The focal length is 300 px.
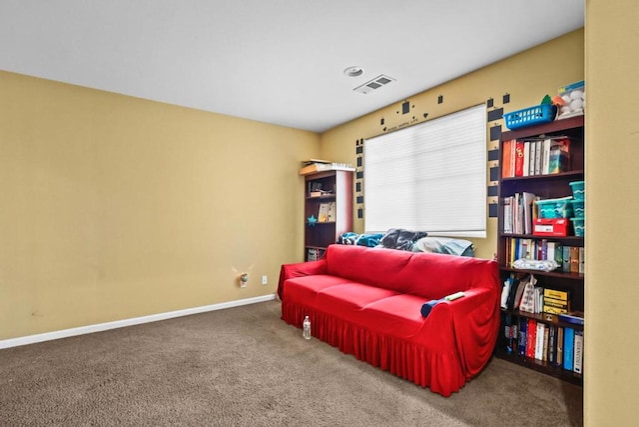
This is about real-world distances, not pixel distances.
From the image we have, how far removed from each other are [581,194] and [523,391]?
1.37 metres

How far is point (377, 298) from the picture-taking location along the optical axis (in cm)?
267

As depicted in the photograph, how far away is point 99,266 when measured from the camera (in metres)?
3.29

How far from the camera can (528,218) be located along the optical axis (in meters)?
2.35

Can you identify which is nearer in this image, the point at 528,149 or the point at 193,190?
the point at 528,149

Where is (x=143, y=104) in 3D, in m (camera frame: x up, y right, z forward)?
(1.28, -2.07, 3.55)

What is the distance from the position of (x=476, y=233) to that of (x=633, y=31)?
250cm

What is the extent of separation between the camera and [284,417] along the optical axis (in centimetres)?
179

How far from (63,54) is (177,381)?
285 cm

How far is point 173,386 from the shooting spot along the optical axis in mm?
2143

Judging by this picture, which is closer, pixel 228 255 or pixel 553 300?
pixel 553 300

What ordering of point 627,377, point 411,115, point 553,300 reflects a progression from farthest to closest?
point 411,115 → point 553,300 → point 627,377

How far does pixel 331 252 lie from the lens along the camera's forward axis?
3.79m

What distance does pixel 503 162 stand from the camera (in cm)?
246

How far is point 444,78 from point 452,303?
2.27 metres

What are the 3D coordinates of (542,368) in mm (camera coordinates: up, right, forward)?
(-1134, 1635, 2221)

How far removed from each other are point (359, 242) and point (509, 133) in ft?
6.59

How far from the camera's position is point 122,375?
2303 millimetres

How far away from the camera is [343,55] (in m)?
2.65

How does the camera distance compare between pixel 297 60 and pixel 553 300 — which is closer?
pixel 553 300

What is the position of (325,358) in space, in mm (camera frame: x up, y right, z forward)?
(-1218, 55, 2551)

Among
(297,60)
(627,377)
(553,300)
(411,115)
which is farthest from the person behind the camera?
(411,115)

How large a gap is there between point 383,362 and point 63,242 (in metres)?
3.33
